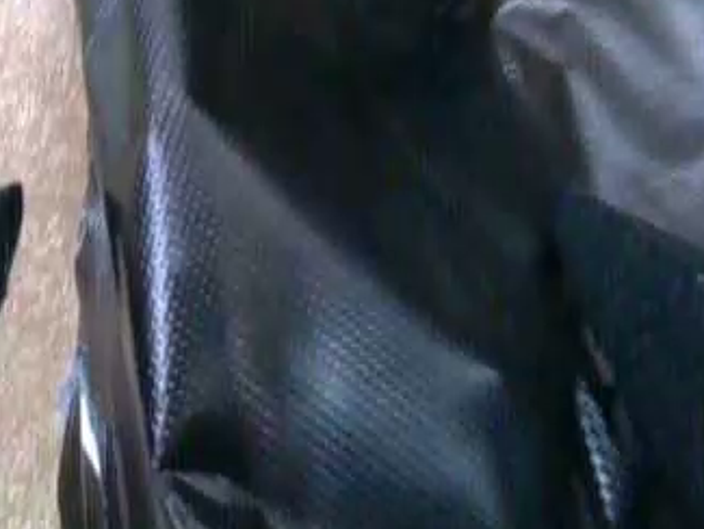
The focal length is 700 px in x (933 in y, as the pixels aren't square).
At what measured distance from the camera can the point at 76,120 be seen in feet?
1.171

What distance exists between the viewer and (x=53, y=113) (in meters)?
0.352

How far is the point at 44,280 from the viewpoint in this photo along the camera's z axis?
333 millimetres

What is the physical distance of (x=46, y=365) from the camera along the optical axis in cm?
32.6

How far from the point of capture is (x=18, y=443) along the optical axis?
0.313 m

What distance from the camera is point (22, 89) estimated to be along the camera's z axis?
1.136 feet

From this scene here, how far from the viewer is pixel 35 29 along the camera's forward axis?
1.166 ft
